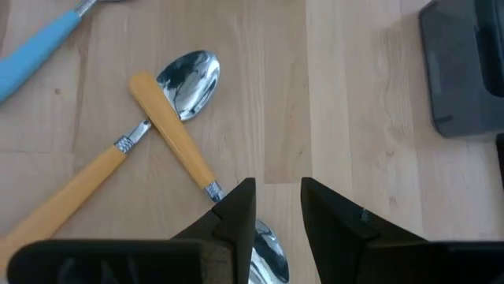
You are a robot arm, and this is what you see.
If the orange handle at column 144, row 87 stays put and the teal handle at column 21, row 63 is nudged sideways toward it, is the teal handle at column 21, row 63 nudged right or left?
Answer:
Right
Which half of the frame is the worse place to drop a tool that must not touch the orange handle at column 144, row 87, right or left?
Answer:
Left
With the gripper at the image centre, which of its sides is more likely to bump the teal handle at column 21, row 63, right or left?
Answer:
Left
